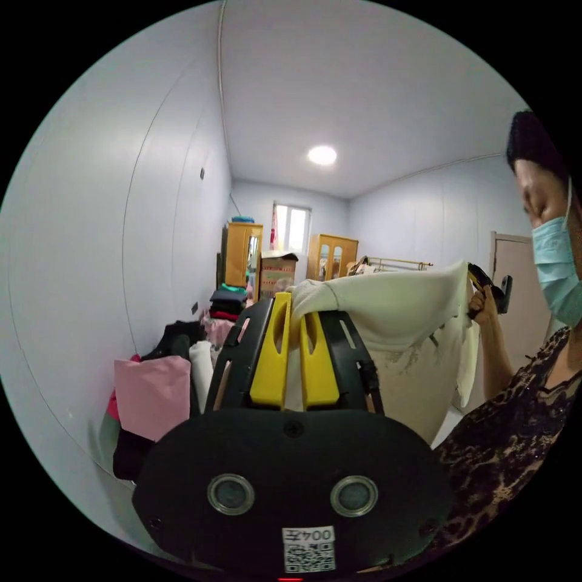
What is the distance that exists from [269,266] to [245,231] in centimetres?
90.9

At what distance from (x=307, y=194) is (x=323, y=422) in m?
4.896

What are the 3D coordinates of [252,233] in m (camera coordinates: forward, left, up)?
(3.434, 0.851, 1.342)

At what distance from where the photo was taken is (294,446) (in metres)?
0.041

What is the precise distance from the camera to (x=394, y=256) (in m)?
2.996

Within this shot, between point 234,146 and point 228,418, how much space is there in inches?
142.18

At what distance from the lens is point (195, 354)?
63.1cm

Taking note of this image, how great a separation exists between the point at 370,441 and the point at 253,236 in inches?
148.18

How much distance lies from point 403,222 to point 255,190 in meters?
3.452

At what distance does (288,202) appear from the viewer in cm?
403.0

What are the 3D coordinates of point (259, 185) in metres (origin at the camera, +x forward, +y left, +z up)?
(3.736, 0.841, 2.791)

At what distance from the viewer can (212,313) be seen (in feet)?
6.564

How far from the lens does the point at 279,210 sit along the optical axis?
4069 millimetres

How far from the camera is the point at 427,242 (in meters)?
2.267

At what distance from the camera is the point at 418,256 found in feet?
8.124

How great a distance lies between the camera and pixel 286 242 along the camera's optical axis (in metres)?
4.315

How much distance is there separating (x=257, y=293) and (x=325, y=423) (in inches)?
150.63

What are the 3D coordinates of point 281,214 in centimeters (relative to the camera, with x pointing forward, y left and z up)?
(410.7, 28.4, 208.9)
